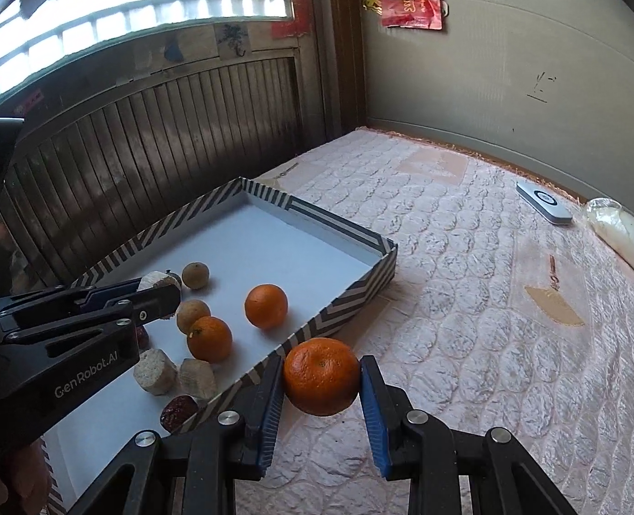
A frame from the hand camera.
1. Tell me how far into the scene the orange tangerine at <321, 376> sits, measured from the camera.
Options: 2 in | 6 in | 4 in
4 in
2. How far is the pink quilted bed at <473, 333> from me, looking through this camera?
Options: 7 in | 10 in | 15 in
7 in
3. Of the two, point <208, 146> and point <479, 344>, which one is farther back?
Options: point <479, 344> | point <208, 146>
point <208, 146>
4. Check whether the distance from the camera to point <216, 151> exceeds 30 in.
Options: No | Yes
No
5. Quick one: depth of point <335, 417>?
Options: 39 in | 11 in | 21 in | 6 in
6 in
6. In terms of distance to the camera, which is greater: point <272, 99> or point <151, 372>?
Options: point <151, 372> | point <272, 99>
point <272, 99>
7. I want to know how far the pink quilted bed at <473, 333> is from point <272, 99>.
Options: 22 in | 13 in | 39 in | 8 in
22 in
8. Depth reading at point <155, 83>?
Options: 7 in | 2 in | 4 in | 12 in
12 in
